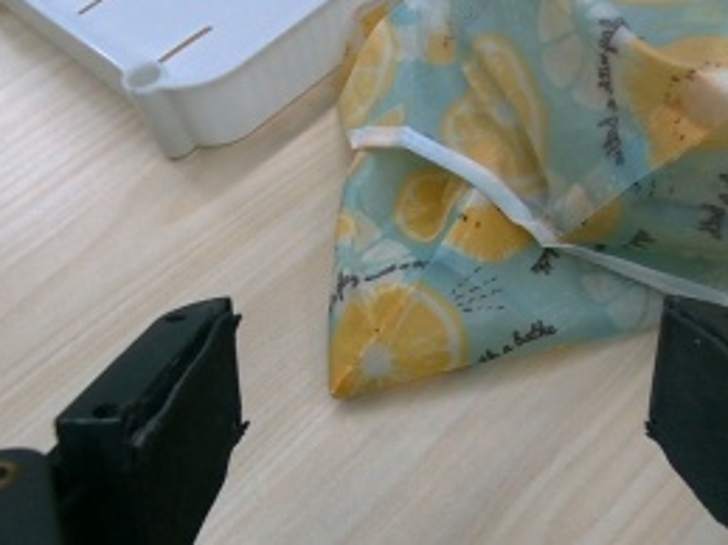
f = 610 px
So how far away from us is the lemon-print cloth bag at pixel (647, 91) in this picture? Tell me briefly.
133 millimeters.
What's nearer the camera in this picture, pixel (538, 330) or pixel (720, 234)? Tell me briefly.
Looks like pixel (720, 234).
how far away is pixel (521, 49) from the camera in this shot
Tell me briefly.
Maybe 165 millimeters.
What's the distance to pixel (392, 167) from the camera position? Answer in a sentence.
It's 211 millimeters away.
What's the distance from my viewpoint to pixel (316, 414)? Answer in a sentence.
Its depth is about 190 millimeters.
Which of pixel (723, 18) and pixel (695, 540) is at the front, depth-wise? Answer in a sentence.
Pixel (723, 18) is nearer the lens.
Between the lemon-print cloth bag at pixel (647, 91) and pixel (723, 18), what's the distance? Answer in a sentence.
The distance is about 23 millimeters.
